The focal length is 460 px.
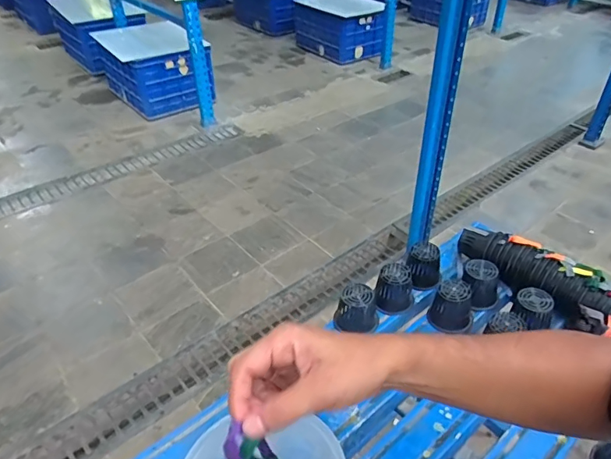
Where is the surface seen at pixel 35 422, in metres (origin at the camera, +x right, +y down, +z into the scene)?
(-0.887, 0.636, 1.589)

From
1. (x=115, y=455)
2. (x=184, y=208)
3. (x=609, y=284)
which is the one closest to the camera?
(x=115, y=455)

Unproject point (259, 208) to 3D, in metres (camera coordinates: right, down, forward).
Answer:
(-0.242, -0.115, 2.505)

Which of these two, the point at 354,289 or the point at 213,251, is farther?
the point at 213,251

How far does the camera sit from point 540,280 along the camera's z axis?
2.605 ft

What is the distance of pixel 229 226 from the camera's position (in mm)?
2422

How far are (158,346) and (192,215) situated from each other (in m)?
0.840

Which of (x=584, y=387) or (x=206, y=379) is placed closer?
(x=584, y=387)

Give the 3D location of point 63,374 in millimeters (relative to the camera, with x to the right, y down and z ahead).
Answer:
(-866, 519, 1724)

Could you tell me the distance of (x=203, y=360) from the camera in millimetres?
1771

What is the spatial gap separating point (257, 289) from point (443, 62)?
46.94 inches

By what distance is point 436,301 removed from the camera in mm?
782

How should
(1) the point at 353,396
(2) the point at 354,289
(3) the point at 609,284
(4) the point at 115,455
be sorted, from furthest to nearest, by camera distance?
(3) the point at 609,284 > (4) the point at 115,455 > (2) the point at 354,289 > (1) the point at 353,396

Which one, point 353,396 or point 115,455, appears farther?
point 115,455

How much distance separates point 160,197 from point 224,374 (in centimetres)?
125.5

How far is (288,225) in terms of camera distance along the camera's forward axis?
2350 millimetres

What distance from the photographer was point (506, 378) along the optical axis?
1.223 feet

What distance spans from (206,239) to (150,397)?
31.54 inches

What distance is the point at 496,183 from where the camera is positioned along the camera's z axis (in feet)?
8.747

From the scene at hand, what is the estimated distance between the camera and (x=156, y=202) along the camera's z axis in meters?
2.593

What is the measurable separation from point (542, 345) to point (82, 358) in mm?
1691

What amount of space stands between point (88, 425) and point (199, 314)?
1.758 feet

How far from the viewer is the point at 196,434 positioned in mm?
657
